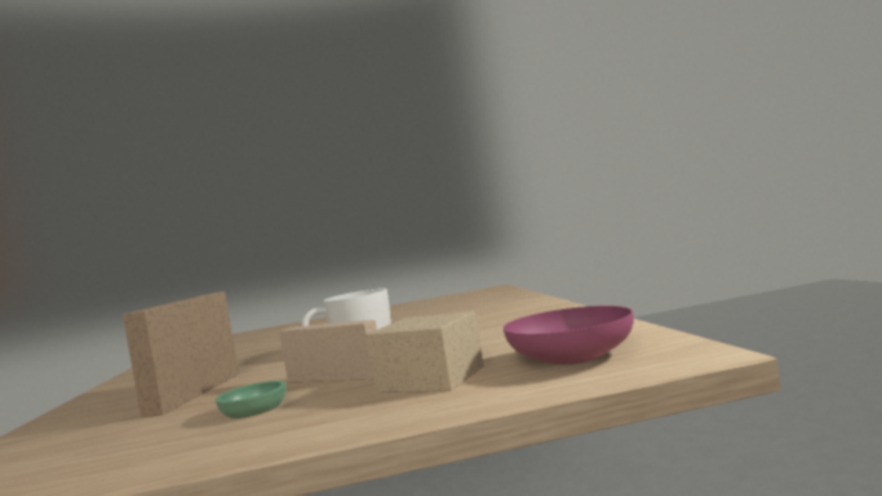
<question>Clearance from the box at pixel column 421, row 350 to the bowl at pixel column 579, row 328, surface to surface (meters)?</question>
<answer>0.03</answer>
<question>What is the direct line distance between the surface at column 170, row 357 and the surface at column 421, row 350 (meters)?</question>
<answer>0.32</answer>
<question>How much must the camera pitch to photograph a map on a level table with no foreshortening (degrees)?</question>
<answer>88</answer>
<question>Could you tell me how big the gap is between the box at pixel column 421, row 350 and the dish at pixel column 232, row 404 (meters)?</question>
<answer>0.09</answer>
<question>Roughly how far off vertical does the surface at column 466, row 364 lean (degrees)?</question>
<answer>0</answer>
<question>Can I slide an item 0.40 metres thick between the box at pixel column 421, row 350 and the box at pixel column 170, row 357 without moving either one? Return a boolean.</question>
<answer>False</answer>
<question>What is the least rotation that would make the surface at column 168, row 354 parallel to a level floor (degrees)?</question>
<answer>90</answer>
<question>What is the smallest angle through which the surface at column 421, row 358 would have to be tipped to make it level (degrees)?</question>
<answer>90</answer>
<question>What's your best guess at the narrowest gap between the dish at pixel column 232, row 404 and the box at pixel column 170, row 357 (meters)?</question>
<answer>0.09</answer>
